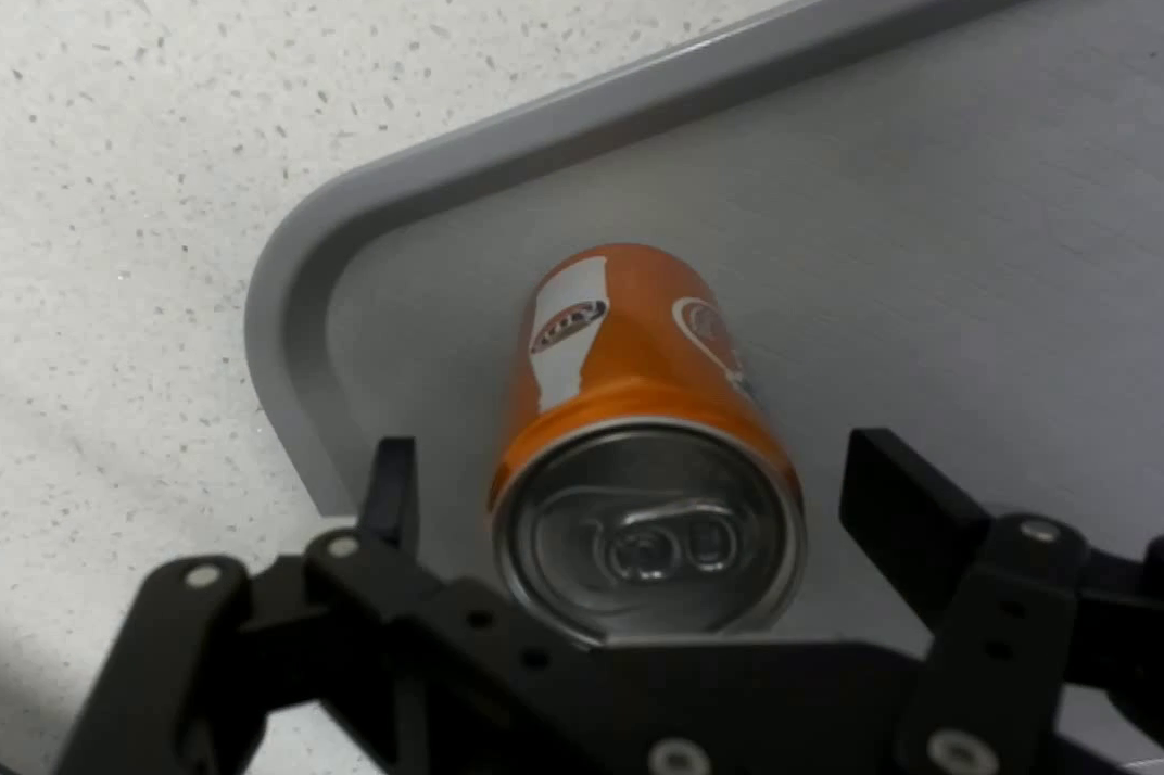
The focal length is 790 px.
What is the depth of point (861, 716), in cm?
8.1
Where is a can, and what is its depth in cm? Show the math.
Pixel: (645, 496)
Endpoints: (503, 452), (769, 429)
Span in the image = sqrt((769 - 503)^2 + (452 - 429)^2) = 267 px
True span: about 4.5 cm
Depth = focal length * true span / span in the image = 790 * 4.5 / 267 = 13.3 cm
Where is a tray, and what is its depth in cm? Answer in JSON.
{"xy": [906, 201], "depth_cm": 20.7}
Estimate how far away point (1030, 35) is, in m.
0.189
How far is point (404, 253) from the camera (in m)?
0.228
